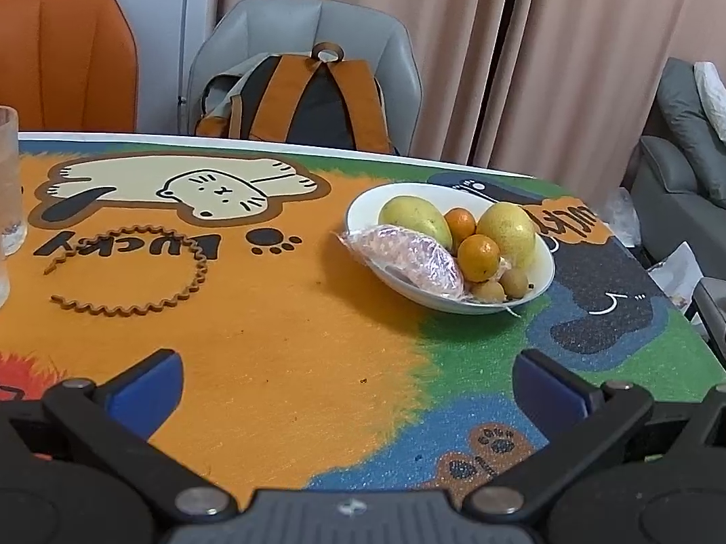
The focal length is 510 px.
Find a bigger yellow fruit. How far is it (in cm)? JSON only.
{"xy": [503, 220], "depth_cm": 46.6}
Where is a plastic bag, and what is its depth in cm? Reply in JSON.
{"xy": [620, 214], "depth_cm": 199.4}
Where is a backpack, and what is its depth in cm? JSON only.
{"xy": [293, 98], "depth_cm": 90.2}
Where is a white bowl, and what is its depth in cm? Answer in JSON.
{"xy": [364, 211], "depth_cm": 49.1}
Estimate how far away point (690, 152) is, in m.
1.808
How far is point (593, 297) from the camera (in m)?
0.493
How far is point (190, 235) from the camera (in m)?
0.472
